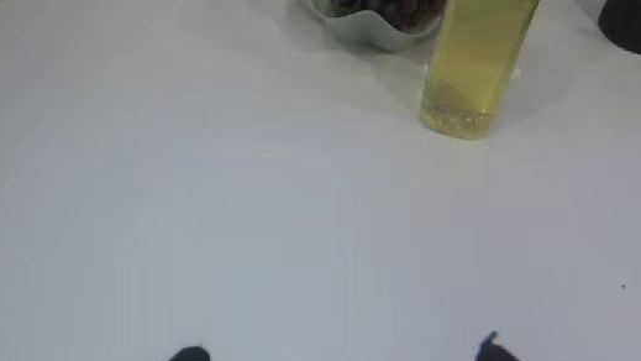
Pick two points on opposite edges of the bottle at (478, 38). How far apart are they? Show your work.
Actual span ≈ 5.7 cm
Opposite edges: (441, 29), (519, 49)
Apparent span = sqrt((519 - 441)^2 + (49 - 29)^2) = 81 px
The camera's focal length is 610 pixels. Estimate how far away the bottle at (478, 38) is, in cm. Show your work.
Distance from the camera = focal length * actual span / apparent span = 610 * 5.7 / 81 = 42.9 cm
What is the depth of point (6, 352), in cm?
36.1
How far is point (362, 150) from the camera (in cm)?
48.0
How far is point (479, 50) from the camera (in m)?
0.436
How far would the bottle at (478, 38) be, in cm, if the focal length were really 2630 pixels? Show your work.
Distance from the camera = focal length * actual span / apparent span = 2630 * 5.7 / 81 = 185.1 cm
